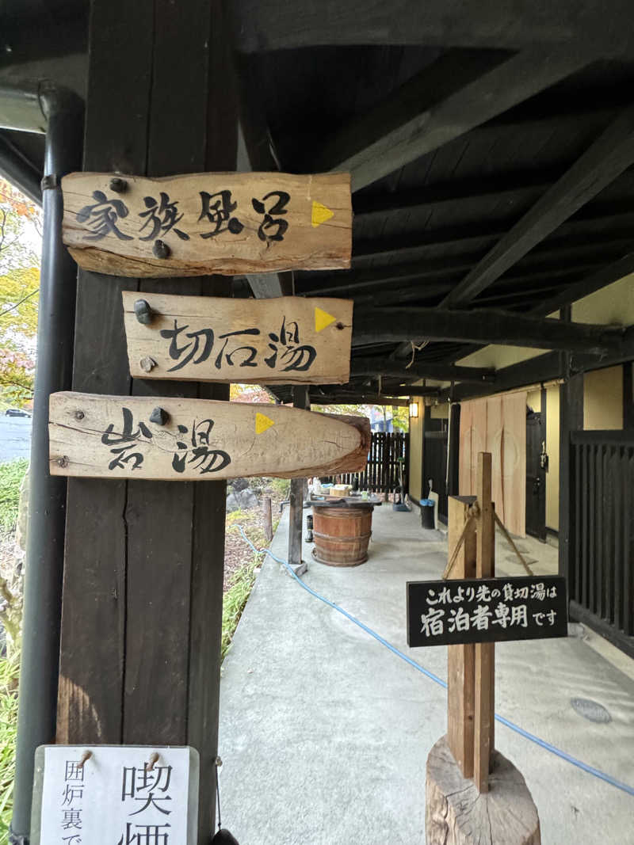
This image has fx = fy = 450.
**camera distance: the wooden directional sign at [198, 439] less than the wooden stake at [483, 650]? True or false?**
True.

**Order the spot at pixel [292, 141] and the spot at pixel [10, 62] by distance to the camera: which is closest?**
The spot at pixel [10, 62].

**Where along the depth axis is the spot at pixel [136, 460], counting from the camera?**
~79.8 centimeters.

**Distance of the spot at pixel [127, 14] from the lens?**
~87.1 centimeters.

